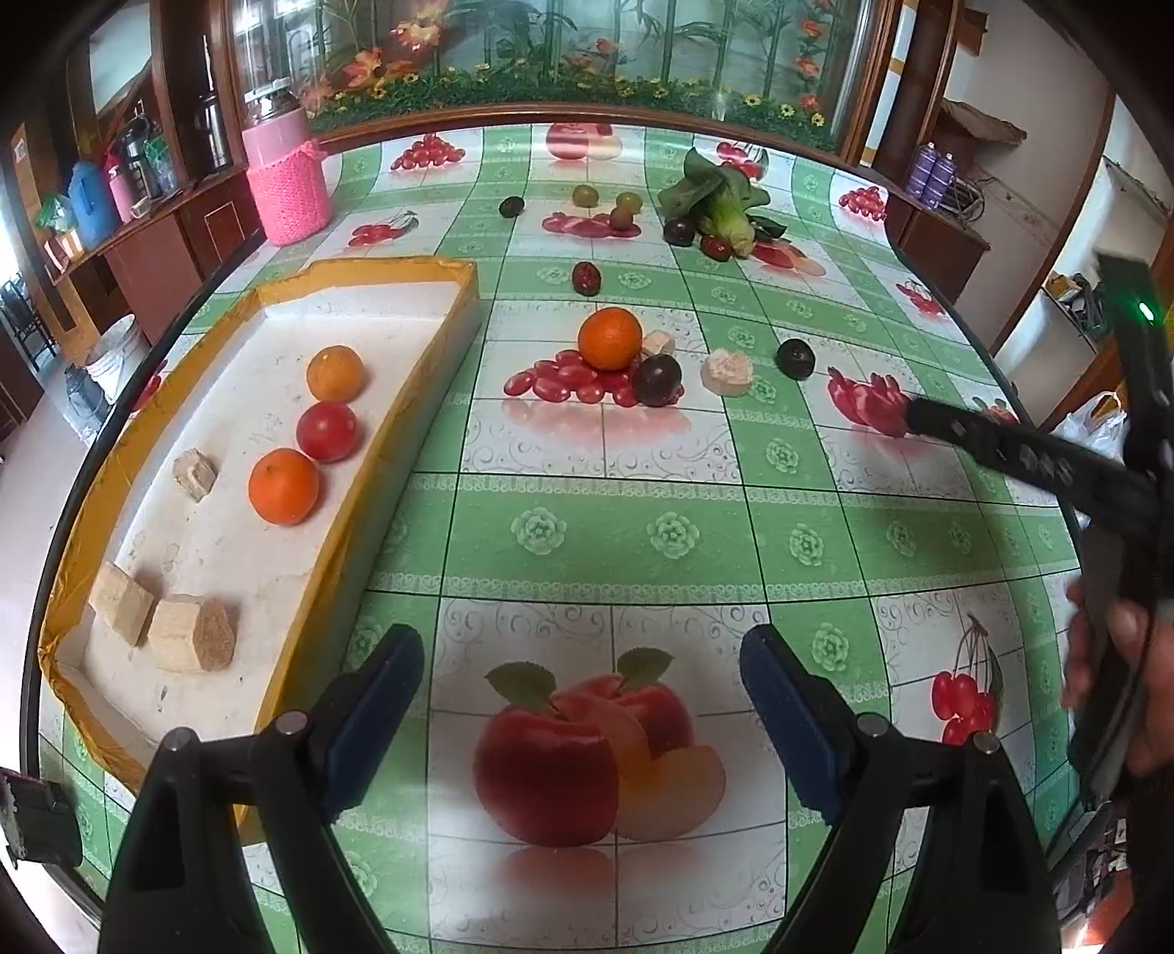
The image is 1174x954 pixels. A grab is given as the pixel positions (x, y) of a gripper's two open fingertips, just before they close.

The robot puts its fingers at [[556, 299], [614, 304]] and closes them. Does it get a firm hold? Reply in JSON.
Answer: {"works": false, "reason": "misses"}

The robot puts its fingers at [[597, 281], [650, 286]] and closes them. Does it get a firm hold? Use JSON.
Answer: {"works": false, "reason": "finger_hits_object"}

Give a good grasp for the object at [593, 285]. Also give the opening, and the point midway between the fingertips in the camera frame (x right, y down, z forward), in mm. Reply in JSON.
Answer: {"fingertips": [[557, 284], [613, 285]], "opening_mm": 39, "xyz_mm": [4, -151, 282]}

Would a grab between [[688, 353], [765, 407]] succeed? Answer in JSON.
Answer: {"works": true}

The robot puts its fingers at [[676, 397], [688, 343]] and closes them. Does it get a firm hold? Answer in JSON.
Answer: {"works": false, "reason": "misses"}

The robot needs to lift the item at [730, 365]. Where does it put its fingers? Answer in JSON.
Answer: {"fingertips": [[683, 362], [764, 398]]}

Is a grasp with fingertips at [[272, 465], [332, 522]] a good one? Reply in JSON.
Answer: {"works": true}

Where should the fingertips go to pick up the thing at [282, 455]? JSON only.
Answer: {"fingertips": [[251, 539], [335, 459]]}

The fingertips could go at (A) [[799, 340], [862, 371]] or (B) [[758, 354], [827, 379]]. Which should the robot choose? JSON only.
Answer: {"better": "B", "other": "misses"}

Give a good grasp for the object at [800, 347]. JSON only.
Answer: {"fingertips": [[756, 349], [828, 383]]}

